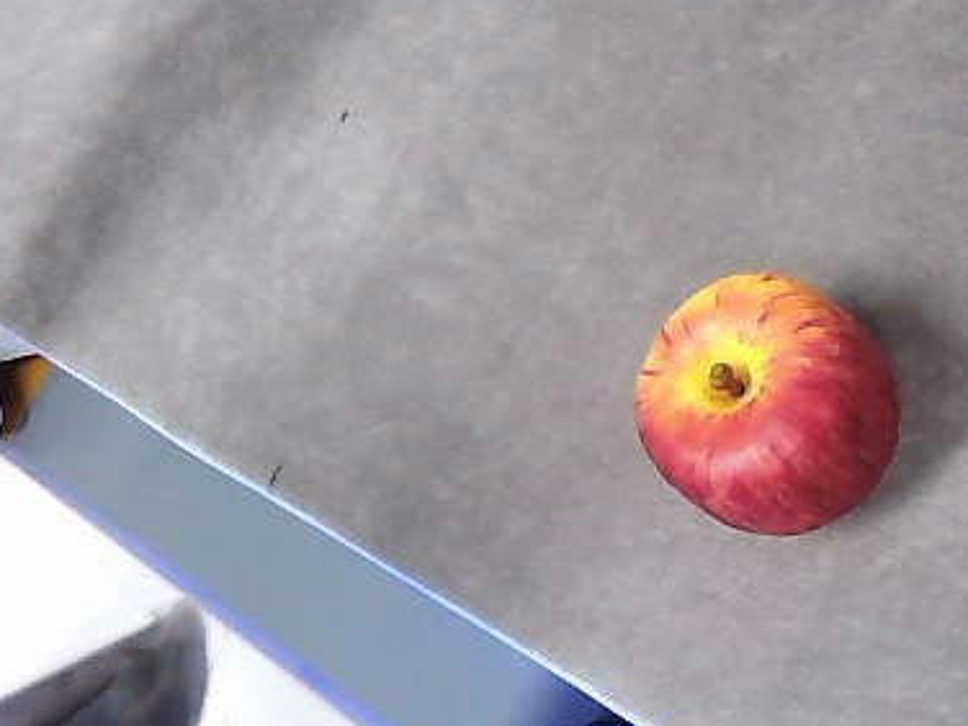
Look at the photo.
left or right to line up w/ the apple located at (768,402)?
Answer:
right
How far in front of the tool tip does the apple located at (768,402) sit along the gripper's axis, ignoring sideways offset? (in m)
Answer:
0.166
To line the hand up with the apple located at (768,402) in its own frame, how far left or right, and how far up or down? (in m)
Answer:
0.041 to the right, 0.033 down
